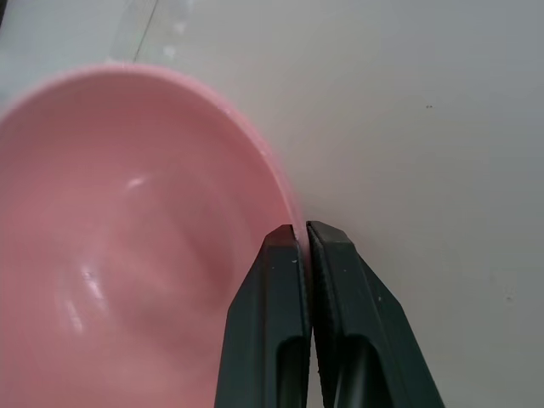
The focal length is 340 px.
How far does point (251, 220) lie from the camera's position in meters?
0.124

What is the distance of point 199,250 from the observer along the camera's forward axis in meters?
0.136

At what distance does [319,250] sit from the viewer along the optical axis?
0.076 metres

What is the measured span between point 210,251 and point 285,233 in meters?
0.059

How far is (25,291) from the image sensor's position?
0.462 ft

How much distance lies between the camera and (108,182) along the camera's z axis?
0.141 m

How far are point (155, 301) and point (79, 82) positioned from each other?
9.0 cm

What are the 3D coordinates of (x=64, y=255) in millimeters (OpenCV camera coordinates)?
(-92, 22, 147)

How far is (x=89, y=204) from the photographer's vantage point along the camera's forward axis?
0.473ft

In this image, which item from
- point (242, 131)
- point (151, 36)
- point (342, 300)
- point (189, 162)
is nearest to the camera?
point (342, 300)

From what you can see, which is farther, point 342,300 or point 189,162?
point 189,162

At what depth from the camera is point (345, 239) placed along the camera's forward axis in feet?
0.260

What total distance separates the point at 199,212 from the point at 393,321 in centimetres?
9.0

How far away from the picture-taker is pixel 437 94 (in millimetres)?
128

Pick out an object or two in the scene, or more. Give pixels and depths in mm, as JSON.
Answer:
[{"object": "pink bowl", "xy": [128, 254], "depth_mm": 147}]

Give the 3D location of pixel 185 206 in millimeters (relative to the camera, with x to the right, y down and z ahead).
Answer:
(-35, 0, 136)
